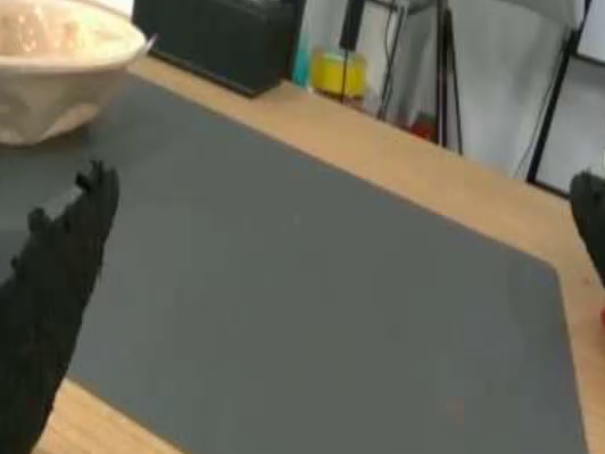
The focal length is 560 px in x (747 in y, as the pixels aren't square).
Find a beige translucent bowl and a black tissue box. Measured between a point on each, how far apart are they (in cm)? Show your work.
Beige translucent bowl: pixel (14, 66), depth ≈ 40.8 cm
Black tissue box: pixel (230, 38), depth ≈ 76.9 cm
Offset in the image plane ≈ 14.4 cm
Depth offset = 76.9 − 40.8 = 36.1 cm
Straight-line distance = √(offset in the image plane² + depth offset²) = √(14.4² + 36.1²) = 38.9 cm
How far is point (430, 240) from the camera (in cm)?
55.3
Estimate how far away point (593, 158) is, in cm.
277.6
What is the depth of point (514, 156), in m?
3.092
